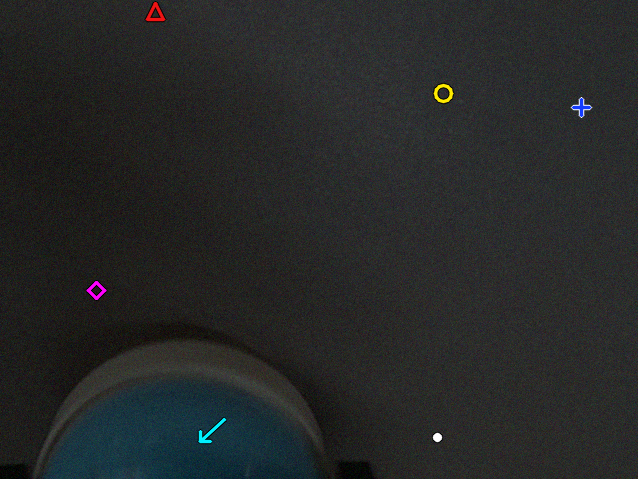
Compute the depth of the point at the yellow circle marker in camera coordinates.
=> 16.1 centimeters, roughly.
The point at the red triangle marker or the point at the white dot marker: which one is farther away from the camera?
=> The point at the white dot marker, it's more distant.
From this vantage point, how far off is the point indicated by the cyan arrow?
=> That's 12.6 centimeters.
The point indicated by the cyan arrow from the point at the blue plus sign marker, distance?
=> Around 11.2 centimeters, point to point.
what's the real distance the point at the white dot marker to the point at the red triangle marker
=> roughly 11.9 centimeters
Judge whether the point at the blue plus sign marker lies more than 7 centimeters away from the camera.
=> yes
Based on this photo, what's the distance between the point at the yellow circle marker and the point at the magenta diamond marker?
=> It comes to 8.9 centimeters.
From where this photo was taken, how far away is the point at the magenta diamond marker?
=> 15.6 centimeters from the camera.
